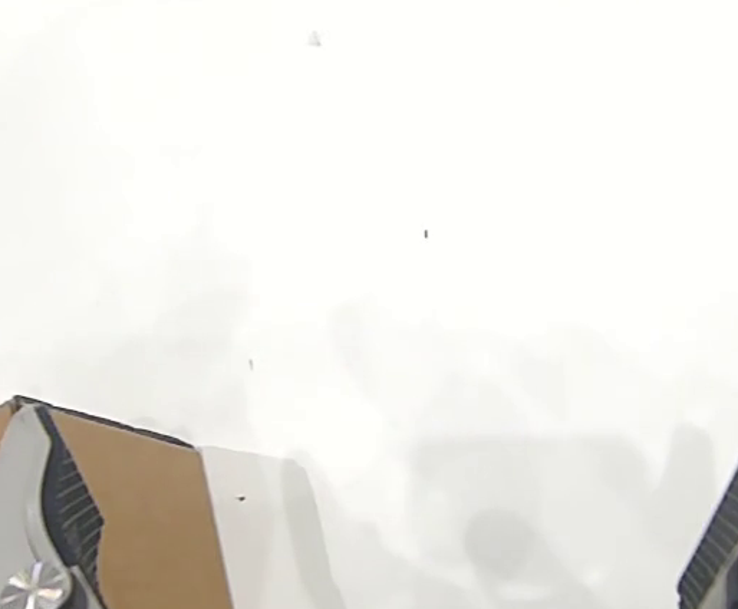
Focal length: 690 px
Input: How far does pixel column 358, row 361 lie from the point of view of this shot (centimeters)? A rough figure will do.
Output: 24 centimeters
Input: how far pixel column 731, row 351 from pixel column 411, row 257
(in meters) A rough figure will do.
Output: 0.11 meters
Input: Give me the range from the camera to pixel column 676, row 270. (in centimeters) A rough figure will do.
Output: 21 centimeters
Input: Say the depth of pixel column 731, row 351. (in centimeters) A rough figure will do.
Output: 20 centimeters
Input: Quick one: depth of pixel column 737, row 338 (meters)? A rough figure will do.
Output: 0.20 meters
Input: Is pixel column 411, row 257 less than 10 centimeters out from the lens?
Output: no
